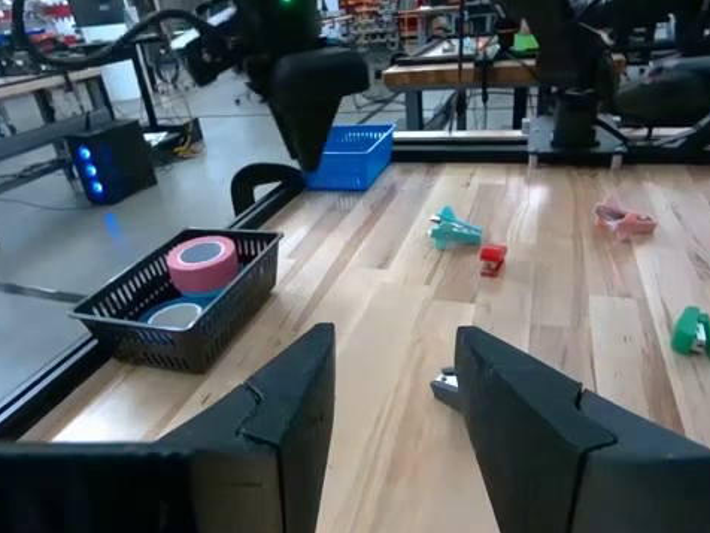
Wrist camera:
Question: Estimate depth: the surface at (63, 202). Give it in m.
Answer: 3.447

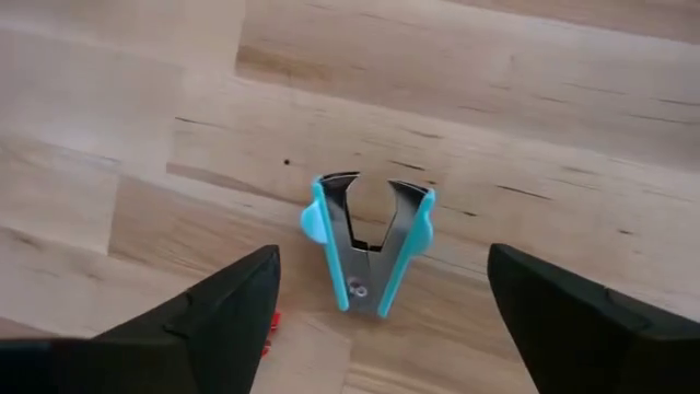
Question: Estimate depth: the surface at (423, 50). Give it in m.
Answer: 0.136

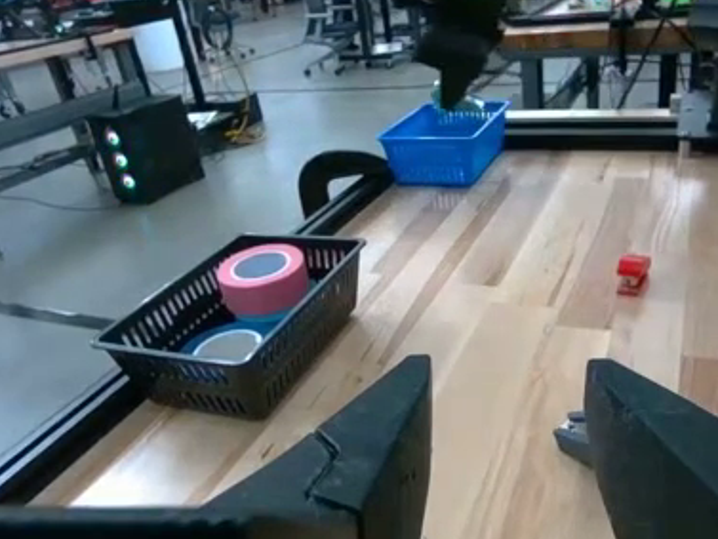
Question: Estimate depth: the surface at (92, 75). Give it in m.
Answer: 3.820

